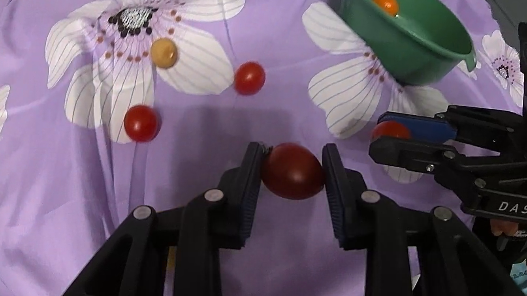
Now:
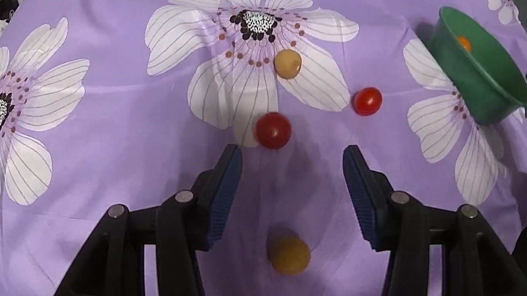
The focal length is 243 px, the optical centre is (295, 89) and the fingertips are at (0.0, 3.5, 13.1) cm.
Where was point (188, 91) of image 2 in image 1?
[65, 98]
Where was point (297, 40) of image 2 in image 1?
[174, 27]
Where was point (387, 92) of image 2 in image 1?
[284, 64]
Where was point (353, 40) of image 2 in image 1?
[238, 15]
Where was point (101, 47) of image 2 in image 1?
[18, 70]
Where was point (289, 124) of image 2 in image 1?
[157, 114]
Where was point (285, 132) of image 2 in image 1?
[152, 123]
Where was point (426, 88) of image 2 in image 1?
[331, 53]
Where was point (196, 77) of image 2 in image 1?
[72, 83]
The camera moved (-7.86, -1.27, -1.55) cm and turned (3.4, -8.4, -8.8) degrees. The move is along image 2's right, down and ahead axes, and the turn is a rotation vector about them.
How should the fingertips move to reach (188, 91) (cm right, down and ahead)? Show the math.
In image 1: (65, 98)
Lens distortion: too large to triangulate
Depth by eye ≈ 16.1 cm
Right of the camera ≈ -7.6 cm
Down from the camera ≈ 0.1 cm
Offset = (right, down, depth) − fingertips = (-7.6, 0.1, 16.1) − (0.0, 3.5, 13.1) = (-7.6, -3.4, 3.0) cm
Between the fingers? no
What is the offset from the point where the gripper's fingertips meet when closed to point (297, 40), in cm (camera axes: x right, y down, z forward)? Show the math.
In image 1: (174, 27)
Lens distortion: too large to triangulate
Depth by eye ≈ 24.6 cm
Right of the camera = (x − centre x) × depth / focal length = (297 − 295) × 24.6 / 243 = 0.2 cm
Down from the camera = (y − centre y) × depth / focal length = (40 − 89) × 24.6 / 243 = -5.0 cm
Offset = (right, down, depth) − fingertips = (0.2, -5.0, 24.6) − (0.0, 3.5, 13.1) = (0.2, -8.5, 11.5) cm
Between the fingers? no
